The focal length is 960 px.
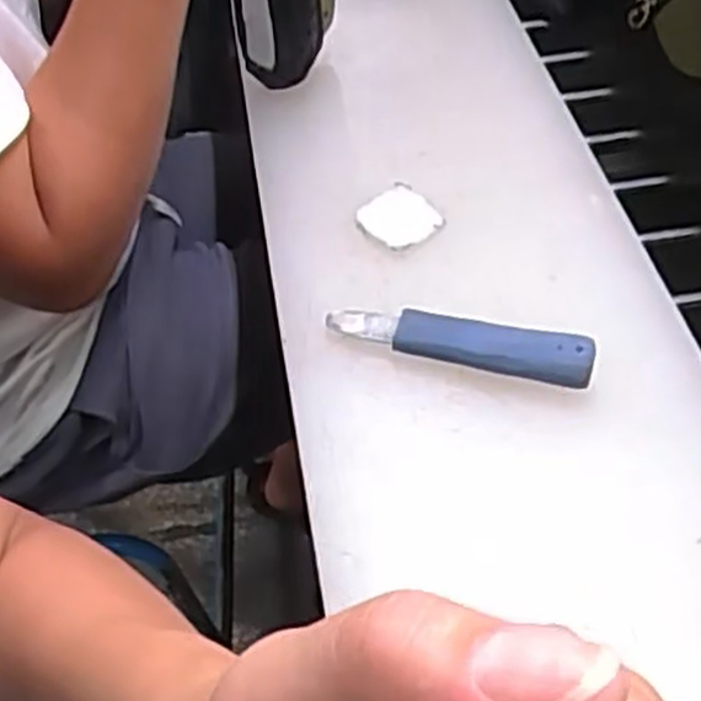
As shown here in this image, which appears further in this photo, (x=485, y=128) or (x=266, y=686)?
(x=485, y=128)

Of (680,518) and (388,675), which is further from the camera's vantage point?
(680,518)

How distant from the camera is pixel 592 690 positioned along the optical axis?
0.447ft

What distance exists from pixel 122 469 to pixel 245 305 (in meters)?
0.171

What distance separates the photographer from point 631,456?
52.2cm

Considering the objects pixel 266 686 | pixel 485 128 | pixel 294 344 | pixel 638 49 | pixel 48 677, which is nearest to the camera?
pixel 266 686

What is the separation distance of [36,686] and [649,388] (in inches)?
14.55

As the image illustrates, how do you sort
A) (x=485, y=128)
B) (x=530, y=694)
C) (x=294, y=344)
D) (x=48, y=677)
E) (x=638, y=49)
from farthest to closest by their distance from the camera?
1. (x=638, y=49)
2. (x=485, y=128)
3. (x=294, y=344)
4. (x=48, y=677)
5. (x=530, y=694)

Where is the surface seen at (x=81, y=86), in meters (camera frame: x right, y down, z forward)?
(-0.147, -0.144, 0.516)

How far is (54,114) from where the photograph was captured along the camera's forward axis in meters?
0.519

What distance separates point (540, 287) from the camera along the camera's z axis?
613mm

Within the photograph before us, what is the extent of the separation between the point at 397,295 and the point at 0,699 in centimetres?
34.2

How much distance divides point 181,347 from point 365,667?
2.180 ft

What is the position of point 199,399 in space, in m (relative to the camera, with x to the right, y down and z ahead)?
(-0.121, 0.039, 0.766)

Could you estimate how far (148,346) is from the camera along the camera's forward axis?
31.65 inches

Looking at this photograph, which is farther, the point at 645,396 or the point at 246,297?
the point at 246,297

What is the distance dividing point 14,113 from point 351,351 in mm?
234

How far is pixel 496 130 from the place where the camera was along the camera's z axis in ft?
2.502

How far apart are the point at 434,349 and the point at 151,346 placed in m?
0.318

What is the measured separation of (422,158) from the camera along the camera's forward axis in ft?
2.351

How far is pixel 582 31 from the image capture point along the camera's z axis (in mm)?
894

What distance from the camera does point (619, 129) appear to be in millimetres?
823

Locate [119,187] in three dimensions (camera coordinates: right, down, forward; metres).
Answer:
(-0.126, -0.089, 0.516)
